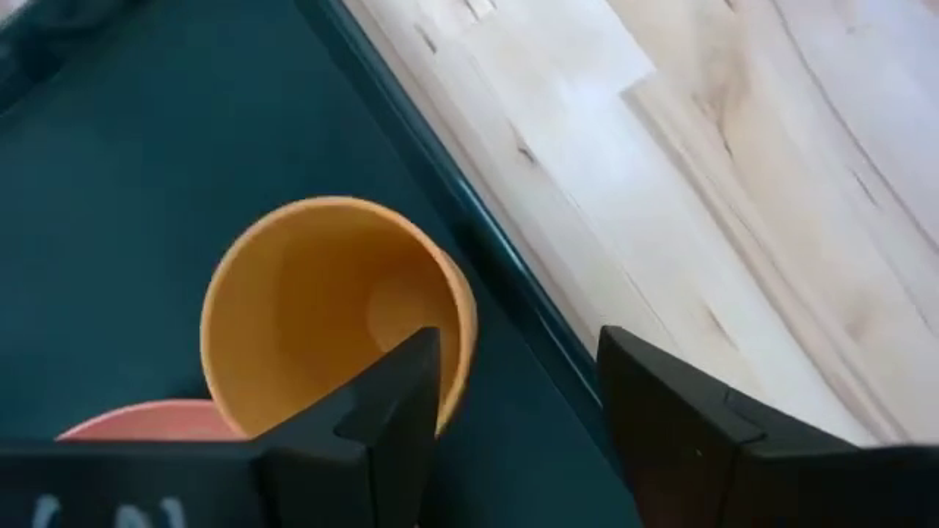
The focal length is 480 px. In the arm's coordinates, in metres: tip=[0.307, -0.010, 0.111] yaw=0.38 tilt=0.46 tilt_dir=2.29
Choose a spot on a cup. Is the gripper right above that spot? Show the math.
Cup: at (173, 420)
Spot straight below the gripper: (538, 326)
Gap right in the picture ≈ -0.172 m
Gap up in the picture ≈ -0.045 m
Picture right, in the arm's axes = (cos(yaw), sin(yaw)) = (cos(0.38), sin(0.38)) = (0.929, 0.371)
Picture up, in the arm's axes = (-sin(yaw), cos(yaw)) = (-0.371, 0.929)
Move = gap right × picture right + gap up × picture up = -0.172 × (0.929, 0.371) + (-0.045) × (-0.371, 0.929) = (-0.143, -0.106) m
Goal = tip + move = (0.307, -0.010) + (-0.143, -0.106) = (0.164, -0.116) m
Distance to move = √((-0.143)² + (-0.106)²) = 0.178 m
Lined up (within 0.02 m)? 0.178 ≥ 0.02, so no
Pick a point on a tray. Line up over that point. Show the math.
Tray: at (191, 118)
Spot straight below the gripper: (538, 326)
Gap right in the picture ≈ -0.188 m
Gap up in the picture ≈ 0.112 m
Picture right, in the arm's axes = (cos(yaw), sin(yaw)) = (cos(0.38), sin(0.38)) = (0.929, 0.371)
Picture up, in the arm's axes = (-sin(yaw), cos(yaw)) = (-0.371, 0.929)
Move = gap right × picture right + gap up × picture up = -0.188 × (0.929, 0.371) + 0.112 × (-0.371, 0.929) = (-0.216, 0.034) m
Goal = tip + move = (0.307, -0.010) + (-0.216, 0.034) = (0.091, 0.024) m
Distance to move = √((-0.216)² + 0.034²) = 0.219 m
Already lined up (within 0.02 m)? 0.219 ≥ 0.02, so no
